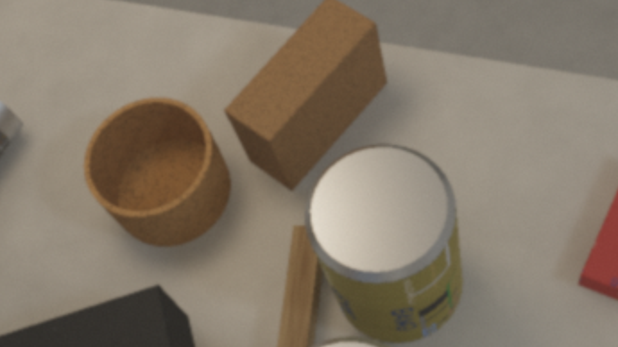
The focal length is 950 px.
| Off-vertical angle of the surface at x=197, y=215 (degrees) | 1 |
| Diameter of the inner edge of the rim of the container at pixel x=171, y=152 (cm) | 7 |
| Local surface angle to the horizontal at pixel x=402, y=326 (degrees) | 90 |
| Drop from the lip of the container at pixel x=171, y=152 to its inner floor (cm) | 5 |
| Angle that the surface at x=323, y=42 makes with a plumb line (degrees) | 90 |
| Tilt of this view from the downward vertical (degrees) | 29 |
